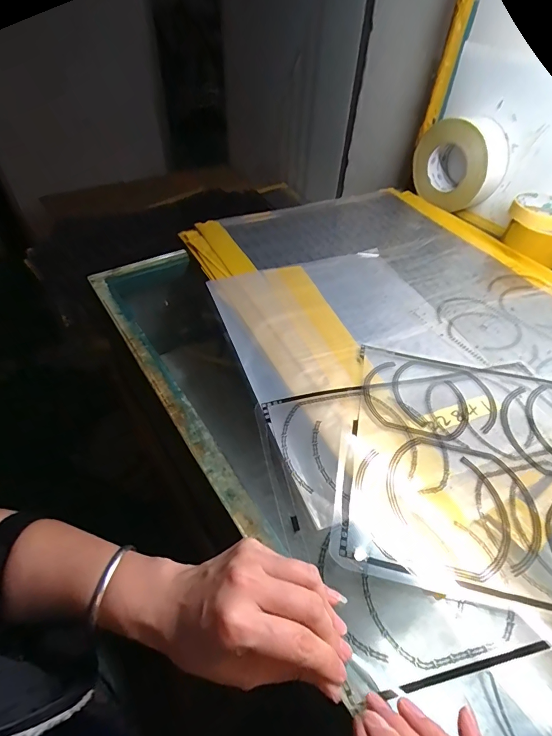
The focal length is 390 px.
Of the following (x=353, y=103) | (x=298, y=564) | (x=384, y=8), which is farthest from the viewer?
(x=353, y=103)

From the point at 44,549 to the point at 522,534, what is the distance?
1.174 feet

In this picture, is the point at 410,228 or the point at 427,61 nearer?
the point at 410,228

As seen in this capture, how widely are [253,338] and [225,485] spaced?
169 mm

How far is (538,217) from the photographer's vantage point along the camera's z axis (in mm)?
570

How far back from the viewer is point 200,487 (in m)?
1.394

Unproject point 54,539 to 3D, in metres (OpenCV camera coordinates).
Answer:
(-0.168, 0.130, 0.293)

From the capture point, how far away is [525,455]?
345 mm

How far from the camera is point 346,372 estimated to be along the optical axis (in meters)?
0.408

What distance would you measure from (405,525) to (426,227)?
521 mm

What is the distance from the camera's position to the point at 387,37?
2.482 feet

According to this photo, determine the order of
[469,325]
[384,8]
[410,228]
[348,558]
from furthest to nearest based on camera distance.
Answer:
[384,8] > [410,228] > [469,325] > [348,558]

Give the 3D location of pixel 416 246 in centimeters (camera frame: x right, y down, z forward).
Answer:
(22.0, -18.9, 60.4)

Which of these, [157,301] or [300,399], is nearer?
[300,399]

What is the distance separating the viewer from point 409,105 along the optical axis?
83.4 centimetres

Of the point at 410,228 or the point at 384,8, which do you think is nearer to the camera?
the point at 410,228

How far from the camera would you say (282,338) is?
443mm

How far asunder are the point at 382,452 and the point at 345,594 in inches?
4.47

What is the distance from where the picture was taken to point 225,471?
339 mm

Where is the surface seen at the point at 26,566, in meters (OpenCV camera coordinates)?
(-0.178, 0.141, 0.276)

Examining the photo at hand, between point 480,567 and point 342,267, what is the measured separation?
1.290ft

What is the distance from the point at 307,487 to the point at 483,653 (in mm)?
154

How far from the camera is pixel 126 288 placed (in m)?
0.567
